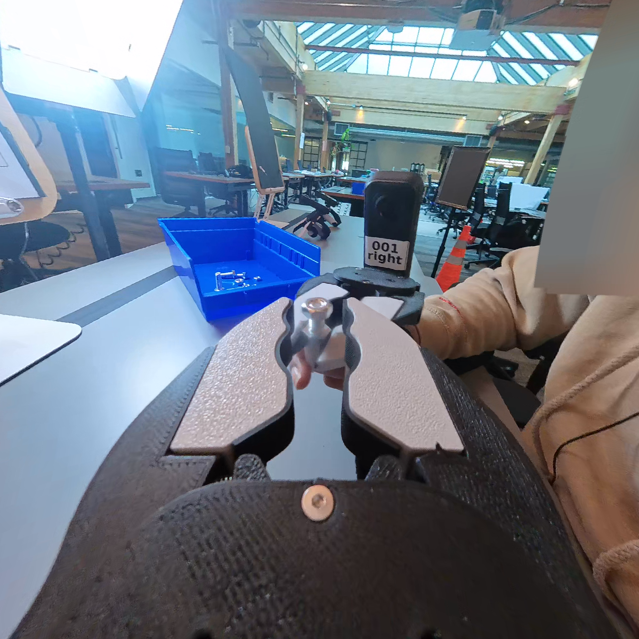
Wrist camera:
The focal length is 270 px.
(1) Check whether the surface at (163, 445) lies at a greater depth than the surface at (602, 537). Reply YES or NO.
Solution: NO
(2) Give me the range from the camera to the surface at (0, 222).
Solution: about 28.6 centimetres
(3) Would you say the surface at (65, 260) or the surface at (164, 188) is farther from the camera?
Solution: the surface at (164, 188)
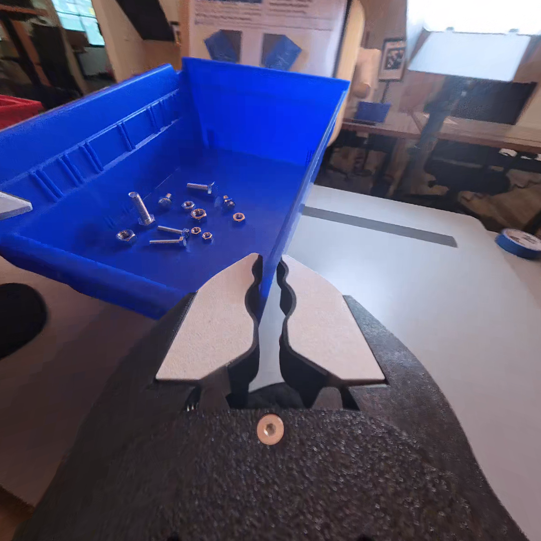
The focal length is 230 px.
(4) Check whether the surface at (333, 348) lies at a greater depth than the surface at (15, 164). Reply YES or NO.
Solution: NO
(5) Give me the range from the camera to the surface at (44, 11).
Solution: about 217.0 centimetres
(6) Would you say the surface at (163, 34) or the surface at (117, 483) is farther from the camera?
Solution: the surface at (163, 34)
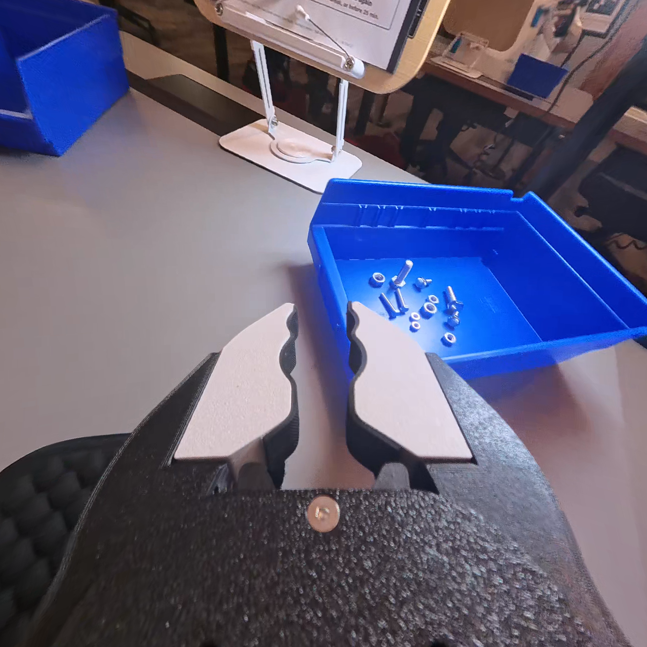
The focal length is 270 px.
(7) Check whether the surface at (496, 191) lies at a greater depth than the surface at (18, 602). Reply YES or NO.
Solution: YES
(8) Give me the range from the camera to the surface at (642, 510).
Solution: about 25.4 centimetres
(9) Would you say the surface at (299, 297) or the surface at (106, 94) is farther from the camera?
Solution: the surface at (106, 94)
